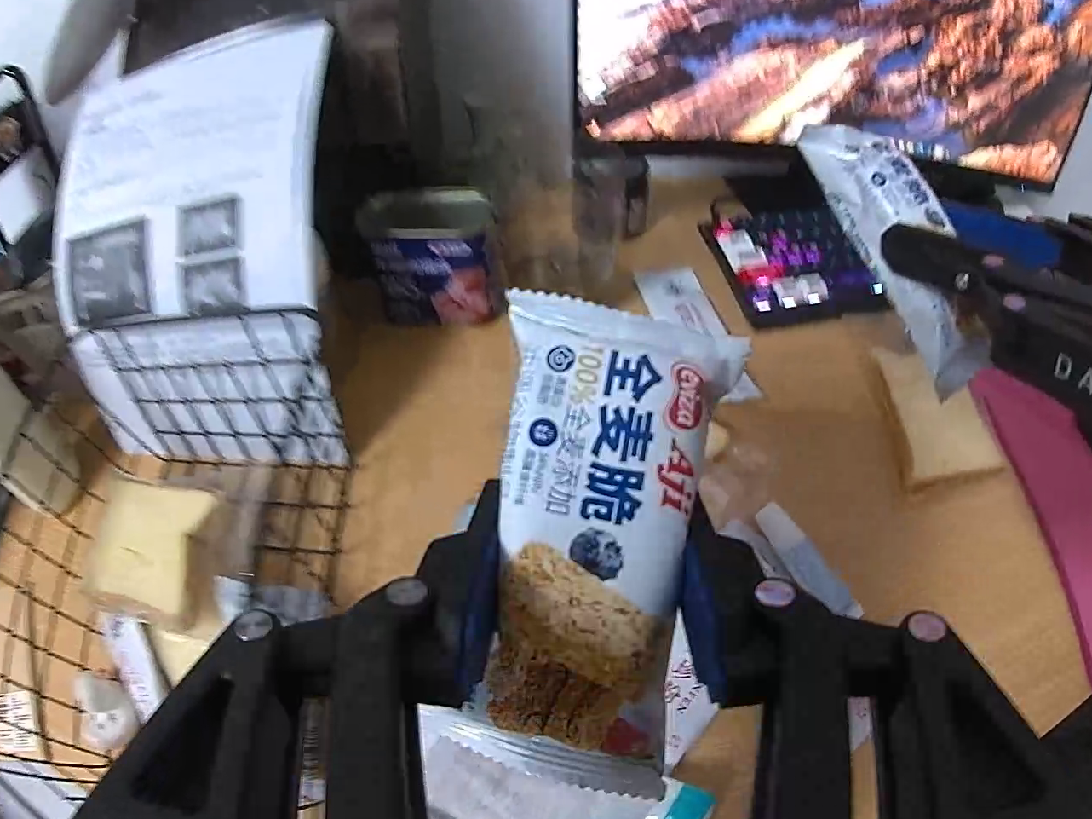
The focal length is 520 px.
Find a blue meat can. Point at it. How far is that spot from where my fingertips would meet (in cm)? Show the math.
Where the fingertips would meet: pixel (582, 486), depth ~ 13.1 cm
Blue meat can: pixel (431, 239), depth ~ 32.5 cm
Ahead = object depth - fingertip depth = 32.5 - 13.1 = 19.4 cm
Right of the fingertips ~ -9.9 cm
Down from the fingertips ~ -10.6 cm
Total distance = sqrt(ahead**2 + right**2 + down**2) = sqrt(19.4**2 + (-9.9)**2 + (-10.6)**2) = 24.2 cm
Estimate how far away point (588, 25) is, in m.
0.293
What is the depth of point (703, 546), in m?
0.094
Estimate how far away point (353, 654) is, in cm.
5.9
